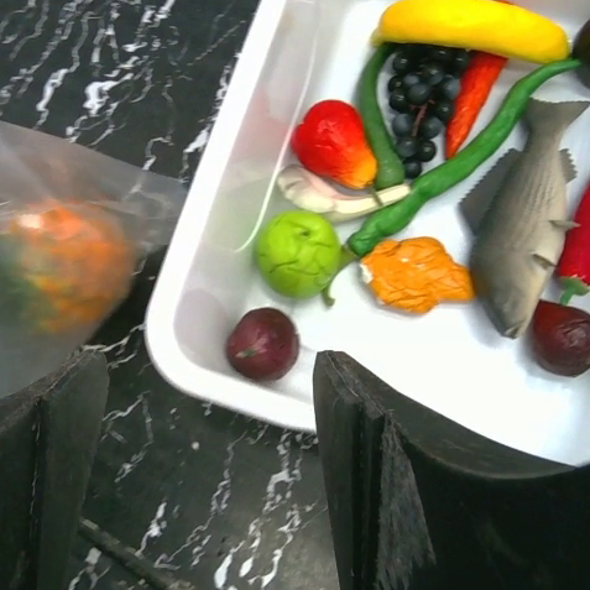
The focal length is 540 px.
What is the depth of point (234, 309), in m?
0.419
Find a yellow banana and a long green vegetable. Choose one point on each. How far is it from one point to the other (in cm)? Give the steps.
Yellow banana: at (458, 21), depth ≈ 41.5 cm
Long green vegetable: at (392, 218), depth ≈ 43.0 cm
Gap across the image ≈ 15.9 cm
Depth gap = 43.0 - 41.5 = 1.5 cm
Total distance = sqrt(gap across the image^2 + depth gap^2) = sqrt(15.9^2 + 1.5^2) = 16.0 cm
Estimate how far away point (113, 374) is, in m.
0.466
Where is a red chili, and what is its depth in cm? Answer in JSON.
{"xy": [589, 238], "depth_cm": 39.3}
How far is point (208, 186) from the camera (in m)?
0.333
